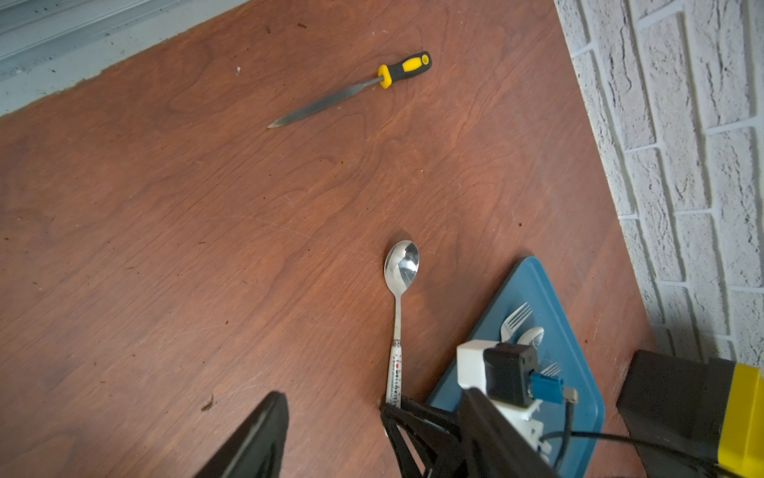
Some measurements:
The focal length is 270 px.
sideways move to the spoon at pixel (x=401, y=263) = Right 0.9 inches.
L/R offset from the jaws to the blue tray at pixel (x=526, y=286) = Right 8.3 inches.
jaw tips to the spoon at pixel (x=401, y=263) forward along the gripper's pointing direction = 6.2 inches.
